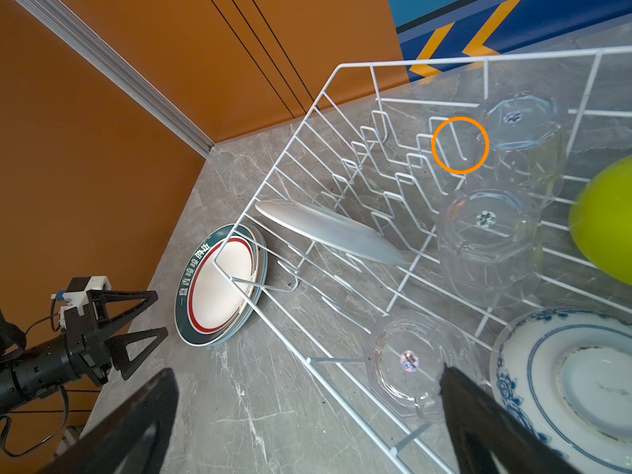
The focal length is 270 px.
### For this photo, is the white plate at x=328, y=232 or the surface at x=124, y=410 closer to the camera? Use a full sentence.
From the camera's viewpoint, the closer of the white plate at x=328, y=232 and the surface at x=124, y=410 is the surface at x=124, y=410.

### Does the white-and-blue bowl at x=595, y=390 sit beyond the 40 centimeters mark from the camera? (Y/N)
N

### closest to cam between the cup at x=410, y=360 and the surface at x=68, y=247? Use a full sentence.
Of the cup at x=410, y=360 and the surface at x=68, y=247, the camera is closer to the cup at x=410, y=360.

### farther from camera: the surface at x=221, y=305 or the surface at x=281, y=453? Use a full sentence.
Between the surface at x=281, y=453 and the surface at x=221, y=305, the one that lies farther from the camera is the surface at x=221, y=305.

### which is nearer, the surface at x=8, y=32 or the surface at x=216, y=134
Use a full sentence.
Weighing the surface at x=8, y=32 against the surface at x=216, y=134 for camera distance, the nearer is the surface at x=8, y=32.

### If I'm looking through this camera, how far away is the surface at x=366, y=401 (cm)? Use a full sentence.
The z-distance from the camera to the surface at x=366, y=401 is 30.2 centimeters.

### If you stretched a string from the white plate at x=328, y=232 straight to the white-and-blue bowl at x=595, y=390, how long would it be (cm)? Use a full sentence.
The Euclidean distance from the white plate at x=328, y=232 to the white-and-blue bowl at x=595, y=390 measures 19.1 centimeters.

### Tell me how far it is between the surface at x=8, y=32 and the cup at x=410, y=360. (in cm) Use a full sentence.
distance from the surface at x=8, y=32 to the cup at x=410, y=360 is roughly 85.4 centimeters

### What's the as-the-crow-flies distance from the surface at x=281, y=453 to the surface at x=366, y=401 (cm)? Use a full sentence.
A string stretched from the surface at x=281, y=453 to the surface at x=366, y=401 would measure 12.4 centimeters.

